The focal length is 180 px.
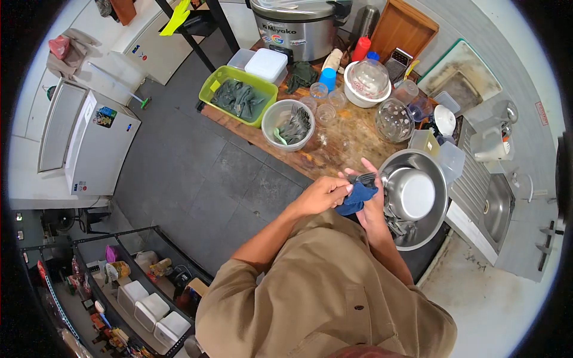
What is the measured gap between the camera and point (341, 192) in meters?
0.392

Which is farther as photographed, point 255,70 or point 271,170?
point 271,170

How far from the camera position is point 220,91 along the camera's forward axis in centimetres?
74.6

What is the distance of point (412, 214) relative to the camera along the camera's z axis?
0.581 metres

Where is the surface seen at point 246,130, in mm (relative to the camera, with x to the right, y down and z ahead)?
(-190, -207, 770)

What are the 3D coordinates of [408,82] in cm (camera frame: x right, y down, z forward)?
(46.1, -37.1, 53.8)

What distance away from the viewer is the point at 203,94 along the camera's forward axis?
0.690 metres

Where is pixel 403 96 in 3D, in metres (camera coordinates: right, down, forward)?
(0.466, -0.335, 0.596)

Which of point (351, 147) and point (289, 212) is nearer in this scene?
point (289, 212)

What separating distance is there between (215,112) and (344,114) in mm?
587

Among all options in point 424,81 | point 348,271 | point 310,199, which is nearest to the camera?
point 348,271

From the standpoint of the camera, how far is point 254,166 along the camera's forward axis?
4.904 ft

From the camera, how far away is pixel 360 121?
72.4cm

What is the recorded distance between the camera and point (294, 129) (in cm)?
67.5

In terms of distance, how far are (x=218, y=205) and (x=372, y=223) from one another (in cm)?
135.9

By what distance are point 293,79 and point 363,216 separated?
2.115 ft

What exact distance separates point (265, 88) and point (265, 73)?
0.208 ft

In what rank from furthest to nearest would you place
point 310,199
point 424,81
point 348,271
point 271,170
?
point 271,170
point 424,81
point 310,199
point 348,271

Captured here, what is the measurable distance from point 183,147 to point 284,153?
127.2 cm

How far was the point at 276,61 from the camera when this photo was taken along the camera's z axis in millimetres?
636

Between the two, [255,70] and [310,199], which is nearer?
[310,199]

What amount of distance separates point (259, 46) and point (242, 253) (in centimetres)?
96.1

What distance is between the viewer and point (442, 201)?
1.922 feet
